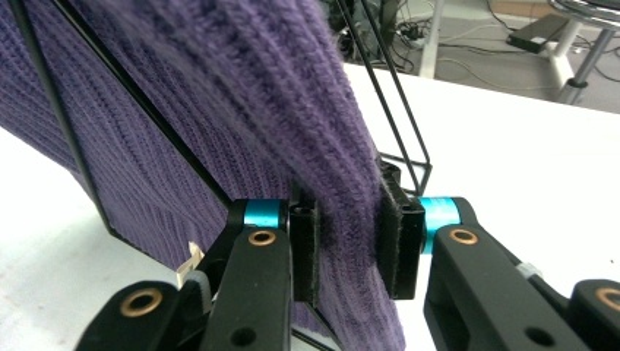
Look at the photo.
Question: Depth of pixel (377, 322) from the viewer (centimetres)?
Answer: 10.7 centimeters

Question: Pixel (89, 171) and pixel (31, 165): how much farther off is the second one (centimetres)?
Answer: 13.1 centimeters

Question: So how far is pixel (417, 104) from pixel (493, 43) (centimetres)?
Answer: 185.1 centimeters

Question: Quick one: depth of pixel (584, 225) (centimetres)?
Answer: 21.5 centimeters

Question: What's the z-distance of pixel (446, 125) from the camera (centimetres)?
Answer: 29.8 centimeters

